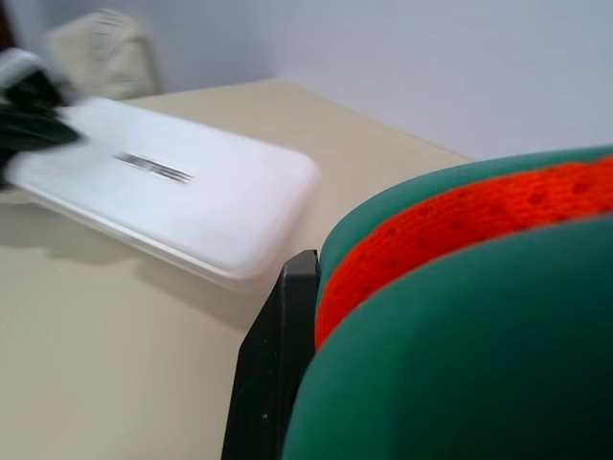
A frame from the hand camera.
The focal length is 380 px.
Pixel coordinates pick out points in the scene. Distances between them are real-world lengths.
Q1. Distance between the point at (317, 279) and the point at (312, 425) please
A1. 2.8 cm

Q2. How much distance separates the camera from the point at (312, 425)?
A2. 6.1 cm

Q3. Estimate the distance between the camera and the point at (493, 235).
A3. 6.7 cm

Q4. Between the point at (66, 47) and the point at (514, 192), which is nearer the lens?
A4. the point at (514, 192)

Q5. Can you tell how far the point at (317, 279) is from the camera?
A5. 8.0 cm

Q6. What is the Euclidean distance between the point at (514, 192) and the point at (287, 292)?
A6. 4.6 cm

Q7. Let me know the depth of the point at (287, 292).
A7. 7.5 cm

Q8. I'd like the distance from the camera to the point at (508, 222).
A8. 6.6 cm

